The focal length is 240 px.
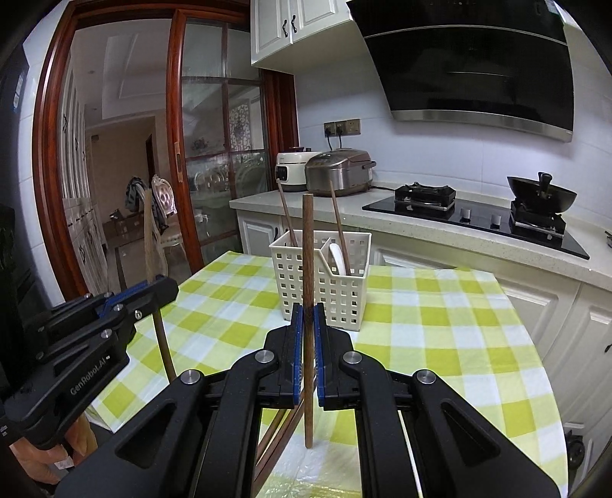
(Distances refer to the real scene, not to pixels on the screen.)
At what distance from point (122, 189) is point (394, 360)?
18.177 feet

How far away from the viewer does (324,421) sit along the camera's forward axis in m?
0.231

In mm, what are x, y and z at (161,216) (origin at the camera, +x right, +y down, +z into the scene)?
(-1590, -404, 2193)

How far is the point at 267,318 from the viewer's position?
0.431 metres

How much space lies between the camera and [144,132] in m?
3.731

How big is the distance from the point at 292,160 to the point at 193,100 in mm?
706

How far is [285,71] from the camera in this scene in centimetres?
123.8

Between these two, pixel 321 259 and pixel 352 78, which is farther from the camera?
pixel 352 78

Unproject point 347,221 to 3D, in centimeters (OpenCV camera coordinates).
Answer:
(12.8, -10.1, 74.7)

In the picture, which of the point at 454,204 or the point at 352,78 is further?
the point at 352,78

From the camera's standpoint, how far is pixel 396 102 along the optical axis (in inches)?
34.49

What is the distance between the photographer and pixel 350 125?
121.7 cm

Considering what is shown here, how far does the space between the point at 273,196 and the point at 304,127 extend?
0.602 meters

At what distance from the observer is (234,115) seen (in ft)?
4.165

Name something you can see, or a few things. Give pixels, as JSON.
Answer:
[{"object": "white plastic caddy", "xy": [302, 284]}]

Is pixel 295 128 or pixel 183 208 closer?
pixel 183 208

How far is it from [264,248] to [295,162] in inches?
19.07

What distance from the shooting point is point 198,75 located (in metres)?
0.984
